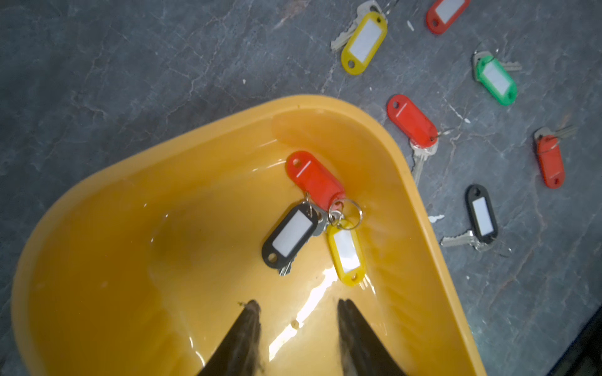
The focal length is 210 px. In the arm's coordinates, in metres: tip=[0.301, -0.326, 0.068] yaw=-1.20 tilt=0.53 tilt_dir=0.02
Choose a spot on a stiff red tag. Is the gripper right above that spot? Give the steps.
Stiff red tag: pixel (314, 180)
Going straight down, the gripper lands at: (283, 268)
Gap right in the picture ≈ 0.022 m
Gap up in the picture ≈ 0.058 m
Picture right, in the arm's axes = (cos(yaw), sin(yaw)) = (cos(-1.20), sin(-1.20)) = (0.362, -0.932)
Picture up, in the arm's axes = (-sin(yaw), cos(yaw)) = (0.932, 0.362)
Move = gap right × picture right + gap up × picture up = 0.022 × (0.362, -0.932) + 0.058 × (0.932, 0.362) = (0.062, 0.000) m
Goal = tip + move = (0.301, -0.326) + (0.062, 0.000) = (0.363, -0.326) m
Length of the move = √(0.062² + 0.000²) = 0.062 m
Lined up (within 0.02 m)? 0.062 ≥ 0.02, so no
